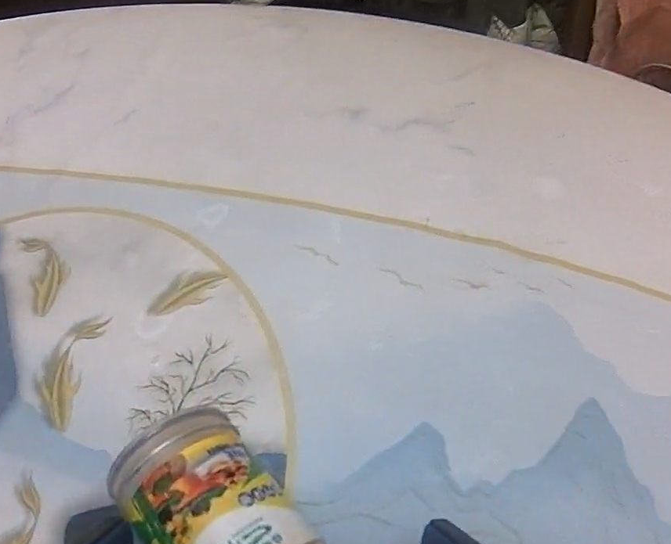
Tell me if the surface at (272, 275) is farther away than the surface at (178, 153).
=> no
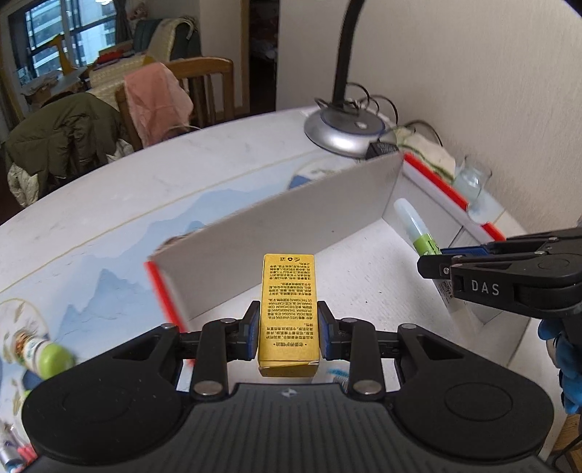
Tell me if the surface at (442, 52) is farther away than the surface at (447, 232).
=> yes
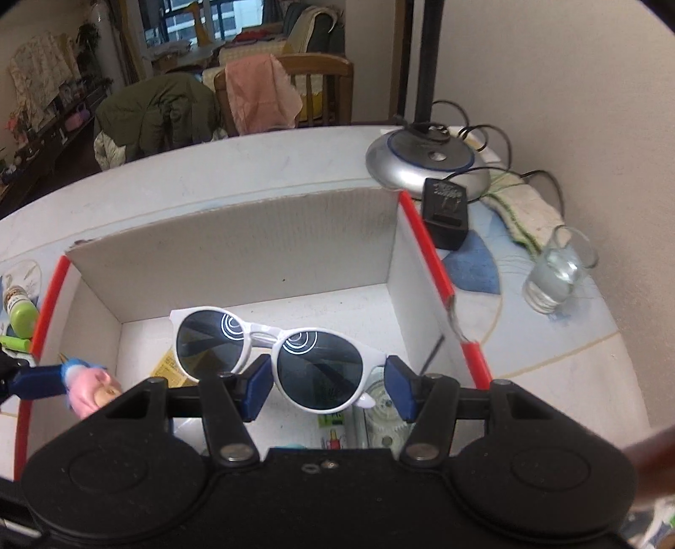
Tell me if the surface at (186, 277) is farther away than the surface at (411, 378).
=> yes
